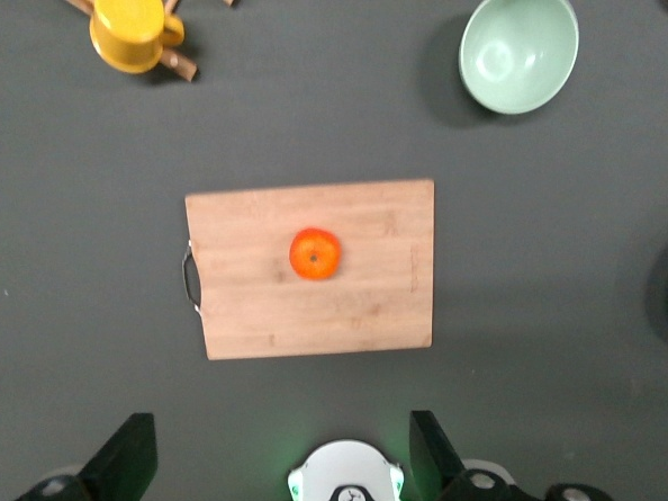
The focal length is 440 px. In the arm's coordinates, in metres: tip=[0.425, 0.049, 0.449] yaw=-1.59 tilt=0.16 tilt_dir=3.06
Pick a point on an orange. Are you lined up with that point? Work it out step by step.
Orange: pixel (314, 256)
Where the gripper would land: (305, 248)
Offset right in the picture: about 0.010 m
Offset up in the picture: about -0.010 m
Picture right, in the arm's axes = (cos(yaw), sin(yaw)) = (cos(-1.59), sin(-1.59)) = (-0.019, -1.000)
Picture up, in the arm's axes = (-sin(yaw), cos(yaw)) = (1.000, -0.019)
Move = offset right * picture right + offset up * picture up = 0.010 * (-0.019, -1.000) + (-0.010) * (1.000, -0.019) = (-0.010, -0.010) m
Target = tip + move = (0.425, 0.049) + (-0.010, -0.010) = (0.415, 0.039) m
Distance to move = sqrt((-0.010)^2 + (-0.010)^2) = 0.014 m
Lined up (within 0.02 m)? 0.014 < 0.02, so yes
